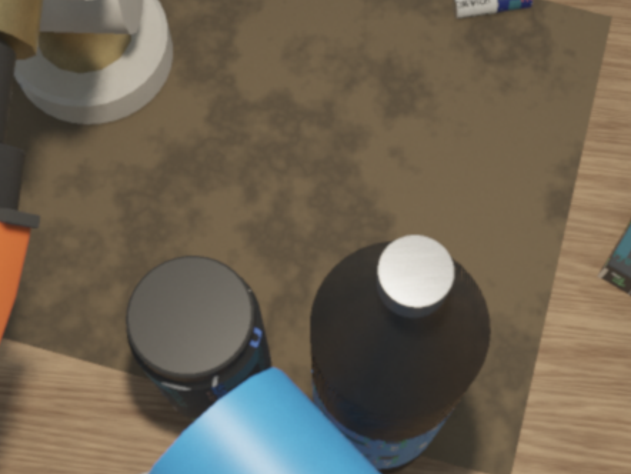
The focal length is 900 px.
Can you see whether the bottle at column 396, row 346 or the battery at column 491, row 2 is farther from the camera?
Answer:
The battery is deeper.
For this image, determine the depth of the jar at column 196, row 331. A rough figure will do.
Answer:
The camera is 53 cm from the jar at column 196, row 331.
closest to cam between the surface at column 220, row 274 and the surface at column 127, row 56?
Answer:
I'd say the surface at column 220, row 274.
Looking at this photo, what's the depth of the surface at column 313, row 447? A rough figure will do.
Answer:
I'd estimate 32 cm.
How far is the jar at column 196, row 331 located from the bottle at column 396, row 346? A rough figure will do.
Answer:
My estimate is 18 cm.
farther from camera: the surface at column 349, row 416 than the surface at column 233, row 341?
Answer:
no
